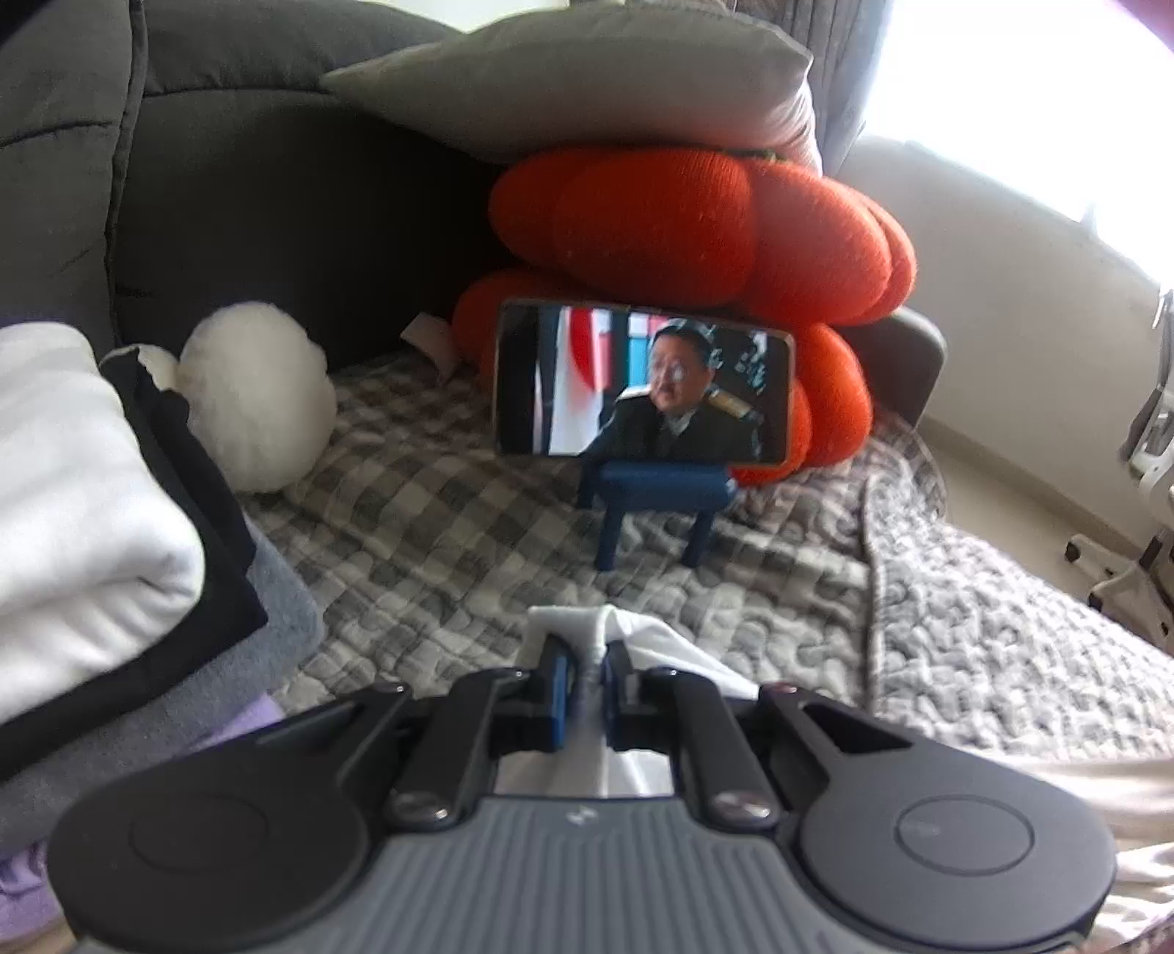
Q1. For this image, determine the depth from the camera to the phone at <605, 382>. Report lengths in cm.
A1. The phone at <605, 382> is at a depth of 26.2 cm.

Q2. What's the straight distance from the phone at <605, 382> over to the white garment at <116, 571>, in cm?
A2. A string stretched from the phone at <605, 382> to the white garment at <116, 571> would measure 22.2 cm.

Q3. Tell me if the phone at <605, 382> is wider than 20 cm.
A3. Nope.

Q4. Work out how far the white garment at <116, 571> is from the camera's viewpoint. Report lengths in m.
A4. The distance from the camera to the white garment at <116, 571> is 0.090 m.

